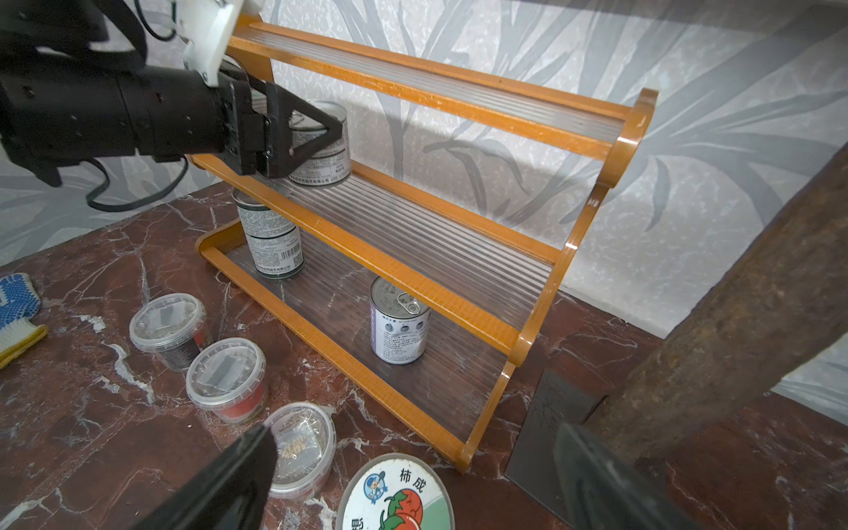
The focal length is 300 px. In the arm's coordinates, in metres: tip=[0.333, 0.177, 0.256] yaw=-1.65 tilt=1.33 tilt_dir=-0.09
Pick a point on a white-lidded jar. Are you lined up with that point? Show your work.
White-lidded jar: pixel (225, 376)
Where the gripper would land if lowered straight down: below the image
Gap right in the image: about -0.181 m
Gap up in the image: about 0.121 m
Image right, in the arm's axes = (cos(yaw), sin(yaw)) = (cos(-1.65), sin(-1.65)) = (-0.079, -0.997)
Image up, in the arm's axes = (-sin(yaw), cos(yaw)) = (0.997, -0.079)
Move = gap right * image right + gap up * image up = -0.181 * (-0.079, -0.997) + 0.121 * (0.997, -0.079) = (0.135, 0.171) m
Target = tip + move = (0.333, 0.177) + (0.135, 0.171) = (0.468, 0.348) m
Length of the move = sqrt(0.135^2 + 0.171^2) = 0.218 m
Lined up (within 0.02 m)? 0.218 >= 0.02, so no
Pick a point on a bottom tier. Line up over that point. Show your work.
Bottom tier: pixel (443, 392)
Where the gripper would land if lowered straight down: below the image
Gap right in the image: about 0.049 m
Gap up in the image: about 0.145 m
Image right, in the arm's axes = (cos(yaw), sin(yaw)) = (cos(-1.65), sin(-1.65)) = (-0.079, -0.997)
Image up, in the arm's axes = (-sin(yaw), cos(yaw)) = (0.997, -0.079)
Move = gap right * image right + gap up * image up = 0.049 * (-0.079, -0.997) + 0.145 * (0.997, -0.079) = (0.141, -0.060) m
Target = tip + move = (0.333, 0.177) + (0.141, -0.060) = (0.474, 0.117) m
Length of the move = sqrt(0.141^2 + (-0.060)^2) = 0.153 m
Lined up before the move (within 0.02 m)? 0.153 >= 0.02, so no
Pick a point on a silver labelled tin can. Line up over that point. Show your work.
Silver labelled tin can: pixel (399, 313)
Where the gripper would land if lowered straight down: below the image
Gap right in the image: about -0.010 m
Gap up in the image: about 0.178 m
Image right, in the arm's axes = (cos(yaw), sin(yaw)) = (cos(-1.65), sin(-1.65)) = (-0.079, -0.997)
Image up, in the arm's axes = (-sin(yaw), cos(yaw)) = (0.997, -0.079)
Move = gap right * image right + gap up * image up = -0.010 * (-0.079, -0.997) + 0.178 * (0.997, -0.079) = (0.178, -0.004) m
Target = tip + move = (0.333, 0.177) + (0.178, -0.004) = (0.511, 0.173) m
Length of the move = sqrt(0.178^2 + (-0.004)^2) = 0.178 m
Lined up before the move (within 0.02 m)? 0.178 >= 0.02, so no
